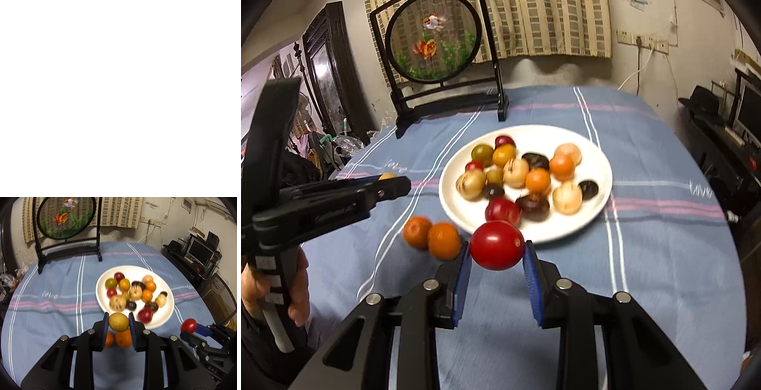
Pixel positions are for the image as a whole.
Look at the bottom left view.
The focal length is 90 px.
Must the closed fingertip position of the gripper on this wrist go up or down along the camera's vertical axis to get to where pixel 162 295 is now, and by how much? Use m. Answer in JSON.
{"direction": "up", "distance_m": 0.022}

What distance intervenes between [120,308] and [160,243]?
1342 millimetres

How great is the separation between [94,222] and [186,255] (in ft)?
4.863

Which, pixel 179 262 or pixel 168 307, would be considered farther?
pixel 179 262

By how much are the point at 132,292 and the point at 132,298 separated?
1.8cm

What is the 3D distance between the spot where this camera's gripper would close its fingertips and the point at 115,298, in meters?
0.105

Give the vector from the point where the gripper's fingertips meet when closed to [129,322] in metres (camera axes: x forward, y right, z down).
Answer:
(-0.020, 0.015, 0.005)

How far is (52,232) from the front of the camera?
0.284 metres

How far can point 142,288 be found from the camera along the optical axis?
0.291 metres

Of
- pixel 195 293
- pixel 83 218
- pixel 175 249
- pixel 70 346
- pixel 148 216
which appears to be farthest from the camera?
pixel 175 249

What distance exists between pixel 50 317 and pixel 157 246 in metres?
1.442

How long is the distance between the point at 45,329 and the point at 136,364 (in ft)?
0.833

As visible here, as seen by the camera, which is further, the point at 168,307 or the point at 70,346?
the point at 168,307

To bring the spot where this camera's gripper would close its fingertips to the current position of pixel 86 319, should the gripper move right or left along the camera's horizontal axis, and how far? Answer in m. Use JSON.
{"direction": "left", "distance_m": 0.083}

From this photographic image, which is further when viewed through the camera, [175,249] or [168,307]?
[175,249]

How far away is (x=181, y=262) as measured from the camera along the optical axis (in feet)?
2.929

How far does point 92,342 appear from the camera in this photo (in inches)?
2.66

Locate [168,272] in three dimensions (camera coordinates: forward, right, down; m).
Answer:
(0.408, 0.258, -0.096)

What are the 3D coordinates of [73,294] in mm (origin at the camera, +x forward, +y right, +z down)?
(272, -146, 12)

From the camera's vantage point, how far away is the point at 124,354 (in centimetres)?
17.3

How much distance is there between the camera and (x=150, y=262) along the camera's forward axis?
17.52 inches

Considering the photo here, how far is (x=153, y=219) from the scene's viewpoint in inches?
33.79

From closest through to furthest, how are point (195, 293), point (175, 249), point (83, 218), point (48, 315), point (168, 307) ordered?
point (48, 315), point (168, 307), point (83, 218), point (195, 293), point (175, 249)

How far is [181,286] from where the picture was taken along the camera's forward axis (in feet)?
1.143

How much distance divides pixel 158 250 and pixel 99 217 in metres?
1.176

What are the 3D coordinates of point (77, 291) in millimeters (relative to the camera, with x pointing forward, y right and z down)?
(284, -138, -1)

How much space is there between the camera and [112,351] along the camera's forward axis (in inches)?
6.98
